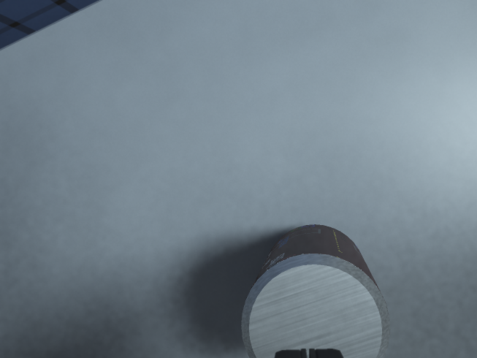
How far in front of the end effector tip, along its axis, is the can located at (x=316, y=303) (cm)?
7.8 cm.
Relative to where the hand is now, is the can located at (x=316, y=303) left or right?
Right.
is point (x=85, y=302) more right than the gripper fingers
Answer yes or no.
No.
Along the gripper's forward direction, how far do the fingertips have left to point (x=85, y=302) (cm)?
20.1 cm.
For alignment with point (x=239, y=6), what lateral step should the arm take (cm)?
Left by 2.7 cm.
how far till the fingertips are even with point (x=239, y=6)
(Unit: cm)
24.5 cm.
